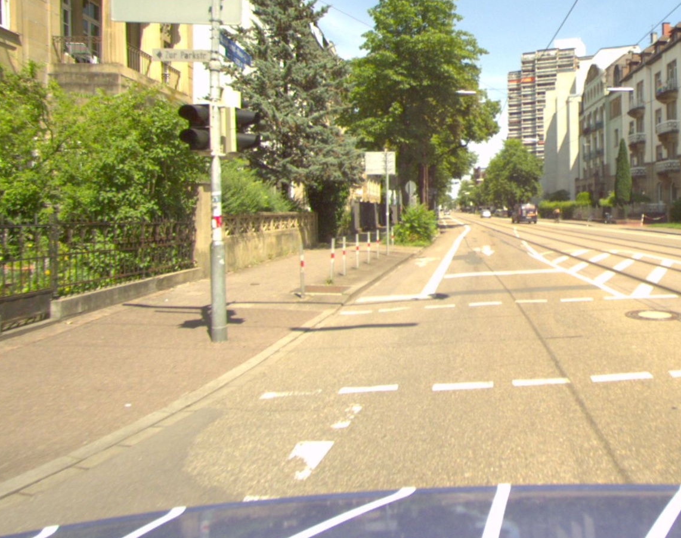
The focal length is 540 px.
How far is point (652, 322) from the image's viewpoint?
6894 millimetres

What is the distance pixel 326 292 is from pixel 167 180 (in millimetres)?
3678

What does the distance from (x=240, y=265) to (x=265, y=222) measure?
236cm

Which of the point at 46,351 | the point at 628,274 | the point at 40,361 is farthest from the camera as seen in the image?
the point at 628,274

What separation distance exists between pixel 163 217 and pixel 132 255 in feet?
3.37

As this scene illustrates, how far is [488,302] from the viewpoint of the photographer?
9.31 metres

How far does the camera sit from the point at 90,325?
9.06 metres

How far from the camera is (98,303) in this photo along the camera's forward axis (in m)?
9.34

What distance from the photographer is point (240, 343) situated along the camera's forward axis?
7814 millimetres

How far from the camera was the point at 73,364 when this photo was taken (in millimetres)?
7179

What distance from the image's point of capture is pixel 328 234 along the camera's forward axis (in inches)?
1001

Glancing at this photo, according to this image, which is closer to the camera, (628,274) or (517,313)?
(517,313)

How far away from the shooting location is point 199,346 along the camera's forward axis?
7.80 m

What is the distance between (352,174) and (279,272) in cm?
712

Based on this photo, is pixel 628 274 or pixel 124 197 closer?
pixel 124 197

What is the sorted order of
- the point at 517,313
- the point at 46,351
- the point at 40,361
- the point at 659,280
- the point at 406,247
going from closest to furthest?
the point at 40,361 → the point at 46,351 → the point at 517,313 → the point at 659,280 → the point at 406,247

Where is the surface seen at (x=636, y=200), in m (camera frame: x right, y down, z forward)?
(25.82, -5.74, 42.40)

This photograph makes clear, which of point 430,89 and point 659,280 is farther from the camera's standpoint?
point 430,89

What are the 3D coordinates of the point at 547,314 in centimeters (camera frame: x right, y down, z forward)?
(325, 76, 813)

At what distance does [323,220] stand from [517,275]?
1294 cm

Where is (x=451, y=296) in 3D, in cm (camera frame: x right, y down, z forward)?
(224, 55, 1059)

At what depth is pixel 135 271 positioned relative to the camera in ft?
34.6

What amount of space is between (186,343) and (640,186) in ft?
176
